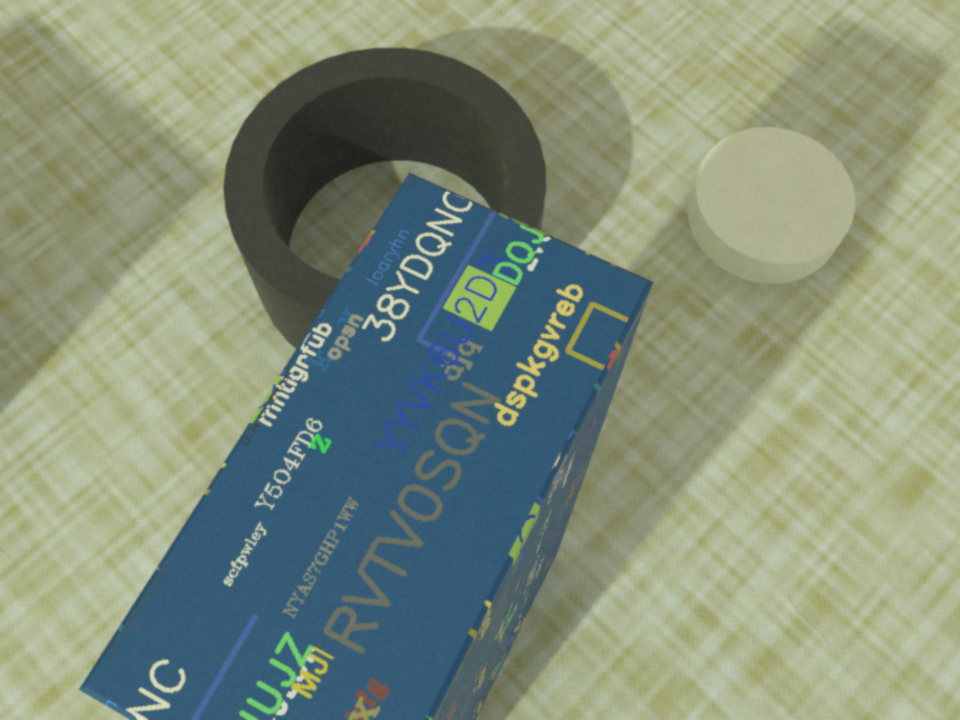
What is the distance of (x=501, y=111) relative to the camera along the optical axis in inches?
12.94

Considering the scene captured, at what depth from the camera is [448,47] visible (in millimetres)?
398

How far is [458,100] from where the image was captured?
33.3 cm

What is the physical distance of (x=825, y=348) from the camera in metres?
0.35

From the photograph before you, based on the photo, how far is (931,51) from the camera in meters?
0.40

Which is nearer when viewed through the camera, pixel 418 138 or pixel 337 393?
pixel 337 393

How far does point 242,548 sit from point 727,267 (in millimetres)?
259

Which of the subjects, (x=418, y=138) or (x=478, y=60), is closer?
(x=418, y=138)

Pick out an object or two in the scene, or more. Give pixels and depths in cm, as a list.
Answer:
- cap (770, 205): 35.4 cm

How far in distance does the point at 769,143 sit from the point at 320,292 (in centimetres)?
17.1

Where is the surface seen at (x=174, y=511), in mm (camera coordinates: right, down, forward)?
(-97, 48, 326)

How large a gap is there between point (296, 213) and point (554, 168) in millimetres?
95

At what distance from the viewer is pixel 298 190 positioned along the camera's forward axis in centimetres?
35.8

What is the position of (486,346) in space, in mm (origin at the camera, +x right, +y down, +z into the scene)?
(1, -2, 146)

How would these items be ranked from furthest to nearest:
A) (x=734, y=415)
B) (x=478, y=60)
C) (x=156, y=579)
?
(x=478, y=60), (x=734, y=415), (x=156, y=579)

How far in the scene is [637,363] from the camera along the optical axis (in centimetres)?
34.7

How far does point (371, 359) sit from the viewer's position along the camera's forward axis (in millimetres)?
145

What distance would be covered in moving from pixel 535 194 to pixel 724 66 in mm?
126
